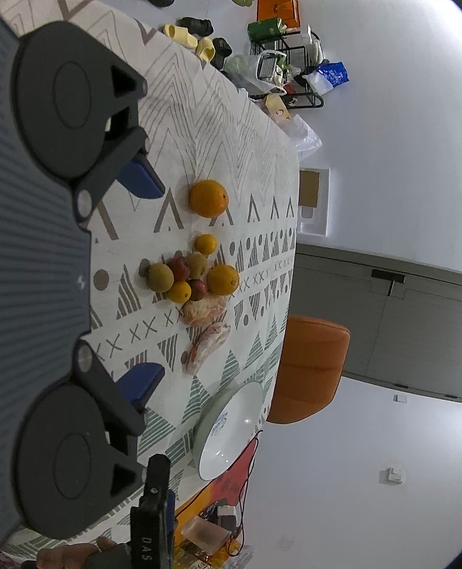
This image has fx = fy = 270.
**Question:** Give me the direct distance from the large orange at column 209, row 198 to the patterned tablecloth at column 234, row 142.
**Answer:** It's about 113mm.

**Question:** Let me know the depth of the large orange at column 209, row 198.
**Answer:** 263mm.

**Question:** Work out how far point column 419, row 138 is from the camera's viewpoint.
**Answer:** 1158mm.

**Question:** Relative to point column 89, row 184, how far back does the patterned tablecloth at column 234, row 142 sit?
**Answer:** Depth difference is 251mm.

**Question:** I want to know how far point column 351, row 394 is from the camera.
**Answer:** It's 1513mm away.

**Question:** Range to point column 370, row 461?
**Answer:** It's about 939mm away.

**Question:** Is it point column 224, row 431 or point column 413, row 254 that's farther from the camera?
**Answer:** The farther one is point column 413, row 254.

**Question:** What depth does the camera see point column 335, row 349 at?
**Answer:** The camera is 833mm from point column 335, row 349.

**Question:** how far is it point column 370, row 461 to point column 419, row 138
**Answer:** That's roughly 1898mm.

